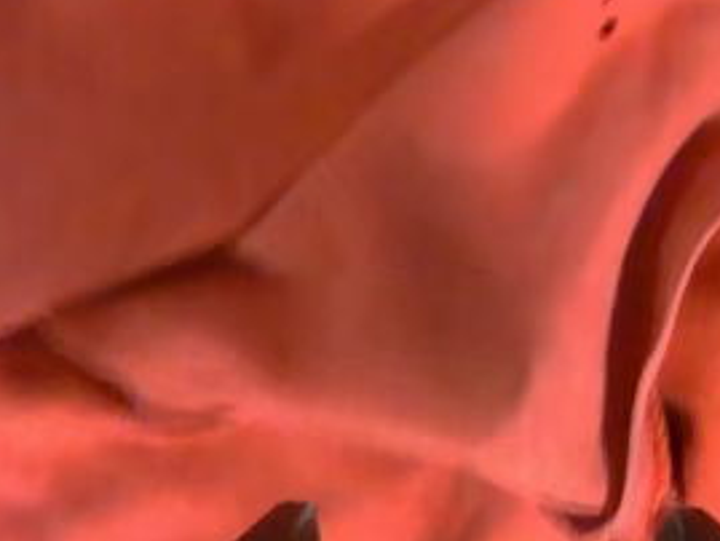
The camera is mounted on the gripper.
Which sits closer to the camera, the surface at (151, 411) or the surface at (603, 6), in this frame?
surface at (603, 6)
Which sits closer to the camera, the surface at (36, 183) or the surface at (485, 4), in this frame?
surface at (485, 4)
depth of the surface at (651, 496)
Give it in millimeters.
147
Give the depth of the surface at (309, 349) relative to the camera. Give it in millimeters.
156
